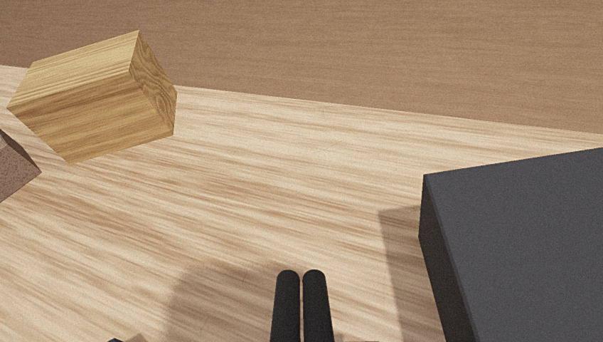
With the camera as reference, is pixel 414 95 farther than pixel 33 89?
Yes

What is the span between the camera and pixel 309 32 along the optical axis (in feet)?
6.379

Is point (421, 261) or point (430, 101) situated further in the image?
point (430, 101)

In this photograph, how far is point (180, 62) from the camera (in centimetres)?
204.4

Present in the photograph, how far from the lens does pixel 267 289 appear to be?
15.0 centimetres

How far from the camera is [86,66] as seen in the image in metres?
0.205

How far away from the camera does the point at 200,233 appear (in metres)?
0.176

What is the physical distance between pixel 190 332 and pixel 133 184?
100 millimetres

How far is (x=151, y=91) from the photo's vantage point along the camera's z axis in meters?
0.214

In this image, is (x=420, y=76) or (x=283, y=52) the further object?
(x=283, y=52)

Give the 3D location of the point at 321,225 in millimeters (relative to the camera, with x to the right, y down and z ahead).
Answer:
(9, 25, 164)

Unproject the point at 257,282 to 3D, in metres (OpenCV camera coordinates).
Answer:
(-0.019, 0.048, 0.153)

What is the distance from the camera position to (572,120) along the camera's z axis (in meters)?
1.223

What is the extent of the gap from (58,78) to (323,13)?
204.6cm

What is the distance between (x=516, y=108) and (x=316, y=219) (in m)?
1.409

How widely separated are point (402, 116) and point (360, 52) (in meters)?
1.646

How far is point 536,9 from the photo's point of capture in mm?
1644

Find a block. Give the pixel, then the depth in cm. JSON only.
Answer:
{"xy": [97, 99], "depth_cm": 20.0}
